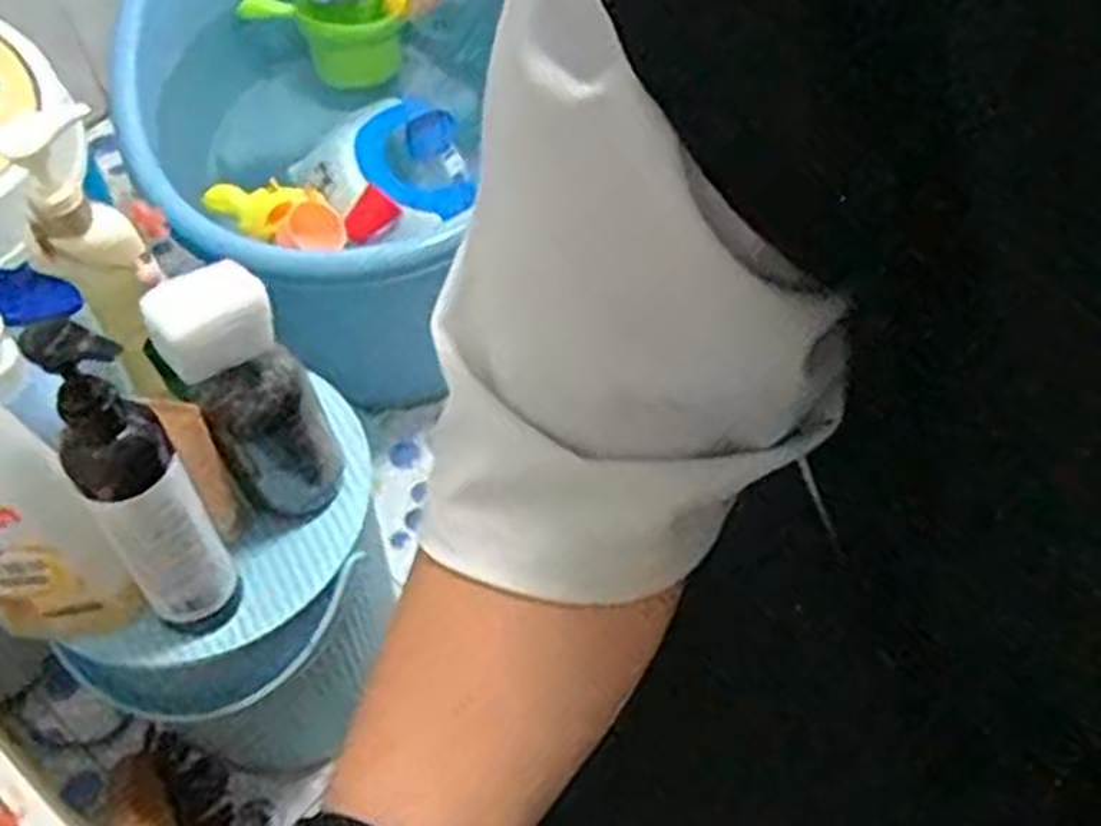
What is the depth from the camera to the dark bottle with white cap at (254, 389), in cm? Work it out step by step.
Edge pixels: (187, 273), (314, 515)
True span across the line of sight ≈ 17.2 cm
Span in pixels = √((314 − 187)² + (515 − 273)²) = 273 px
Focal length ≈ 1060 px
Depth = focal length × true span ÷ span in pixels = 1060 × 17.2 ÷ 273 = 66.8 cm
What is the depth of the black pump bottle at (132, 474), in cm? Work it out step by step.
Edge pixels: (47, 319), (233, 613)
True span across the line of sight ≈ 19.7 cm
Span in pixels = √((233 − 47)² + (613 − 319)²) = 348 px
Depth = focal length × true span ÷ span in pixels = 1060 × 19.7 ÷ 348 = 60.0 cm
